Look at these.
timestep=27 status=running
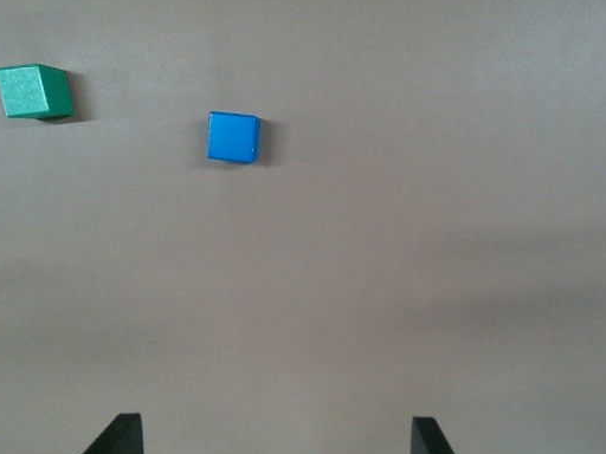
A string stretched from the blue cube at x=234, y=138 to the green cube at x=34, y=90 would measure 8.5 in.
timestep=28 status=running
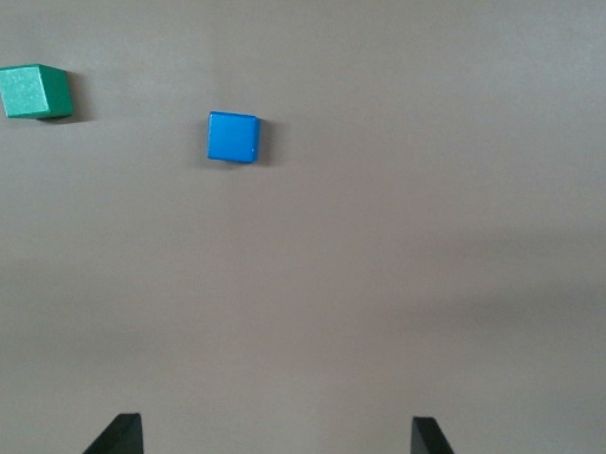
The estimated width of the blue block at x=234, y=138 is 2.2 in.
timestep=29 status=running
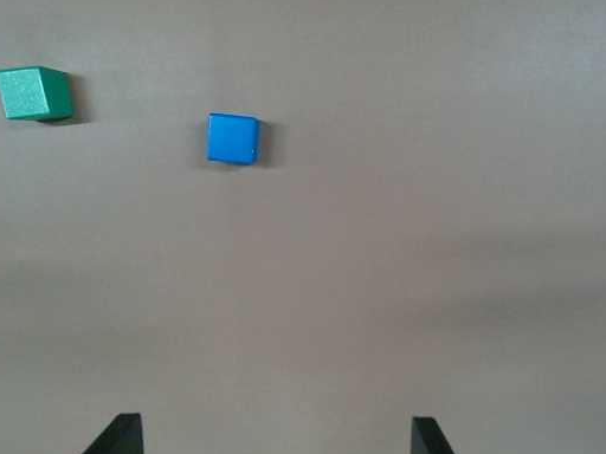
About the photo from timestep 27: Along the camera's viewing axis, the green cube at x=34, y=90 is 18.8 in out.
